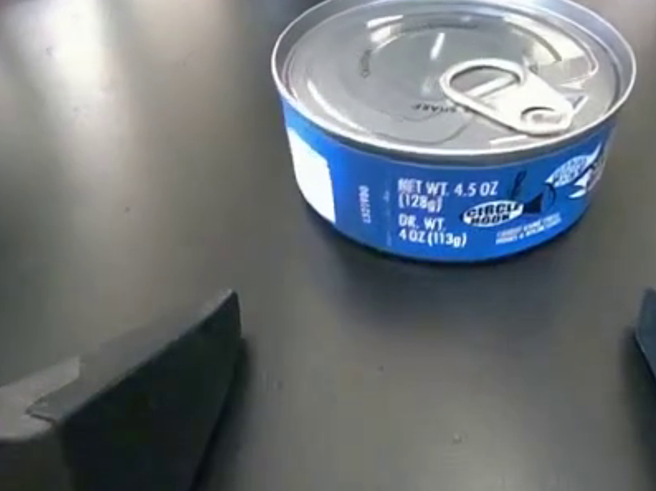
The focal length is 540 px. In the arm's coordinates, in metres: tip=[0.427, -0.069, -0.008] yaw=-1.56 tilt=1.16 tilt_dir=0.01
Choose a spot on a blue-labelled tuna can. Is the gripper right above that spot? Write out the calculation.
Blue-labelled tuna can: pixel (451, 124)
Going straight down, the gripper lands at: (442, 329)
Error right in the picture ≈ 0.002 m
Error up in the picture ≈ 0.029 m
Picture right, in the arm's axes = (cos(yaw), sin(yaw)) = (cos(-1.56), sin(-1.56)) = (0.011, -1.000)
Picture up, in the arm's axes = (-sin(yaw), cos(yaw)) = (1.000, 0.011)
Move = error right · picture right + error up · picture up = 0.002 · (0.011, -1.000) + 0.029 · (1.000, 0.011) = (0.029, -0.002) m
Target = tip + move = (0.427, -0.069) + (0.029, -0.002) = (0.456, -0.071) m
Distance to move = √(0.029² + (-0.002)²) = 0.029 m
Lined up (within 0.02 m)? 0.029 ≥ 0.02, so no
